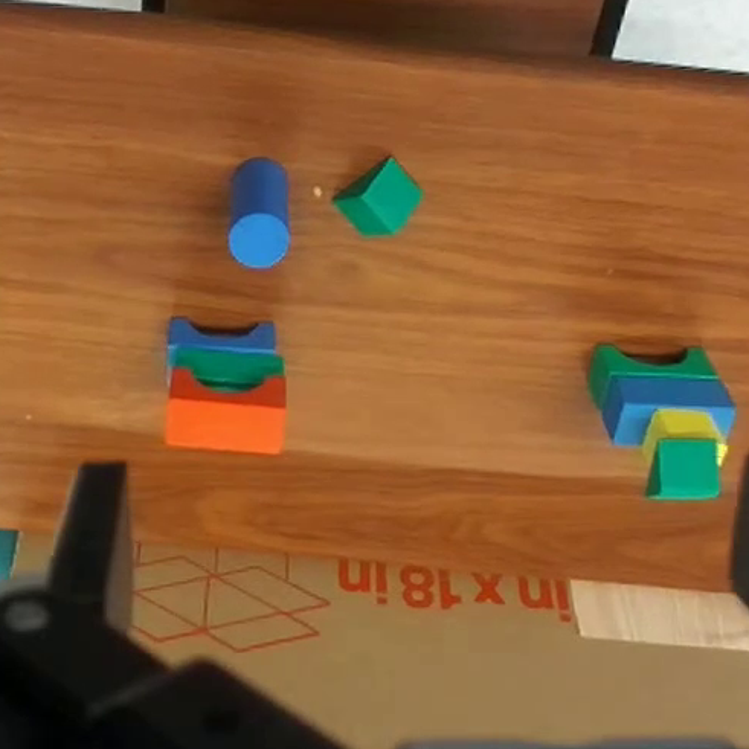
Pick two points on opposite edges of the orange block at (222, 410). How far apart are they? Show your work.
Real size ≈ 6.3 cm
Opposite edges: (168, 406), (283, 416)
Apparent size = √((283 − 168)² + (416 − 406)²) = 115 px
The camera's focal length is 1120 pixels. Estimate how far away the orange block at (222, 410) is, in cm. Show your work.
Distance = focal length × real size ÷ apparent size = 1120 × 6.3 ÷ 115 = 61.4 cm
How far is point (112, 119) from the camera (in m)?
0.570
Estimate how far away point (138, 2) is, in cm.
128.3
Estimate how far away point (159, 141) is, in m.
0.576
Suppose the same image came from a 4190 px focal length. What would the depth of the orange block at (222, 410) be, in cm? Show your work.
Distance = focal length × real size ÷ apparent size = 4190 × 6.3 ÷ 115 = 229.5 cm
